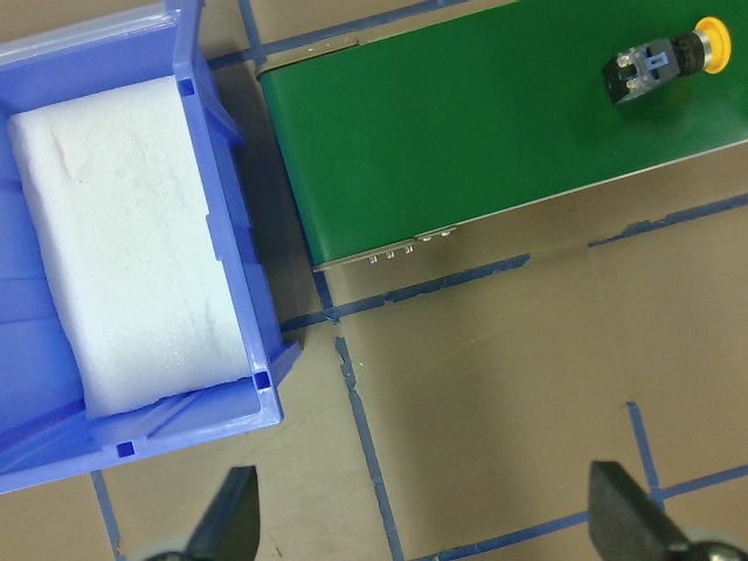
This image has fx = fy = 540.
> Please find the distance between the blue bin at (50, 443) and the gripper's fingertips.
Around 13.8 inches.
